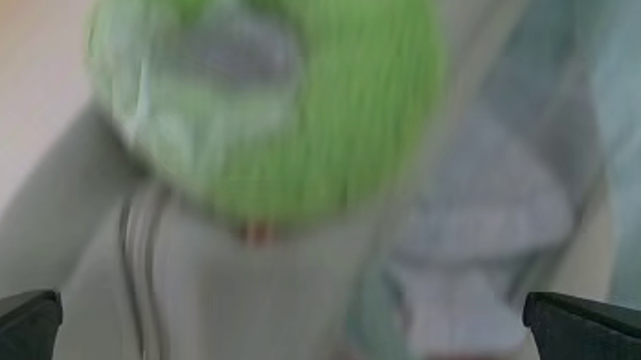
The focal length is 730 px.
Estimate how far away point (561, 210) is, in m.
0.26
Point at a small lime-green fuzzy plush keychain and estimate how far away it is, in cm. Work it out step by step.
Location: (263, 59)
Edges: (118, 129), (436, 20)
Apparent size = sqrt((436 - 118)^2 + (129 - 20)^2) = 336 px
Physical size ≈ 5.6 cm
Distance = focal length * physical size / apparent size = 730 * 5.6 / 336 = 12.2 cm
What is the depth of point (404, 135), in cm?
11.5
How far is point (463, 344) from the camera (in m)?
0.24
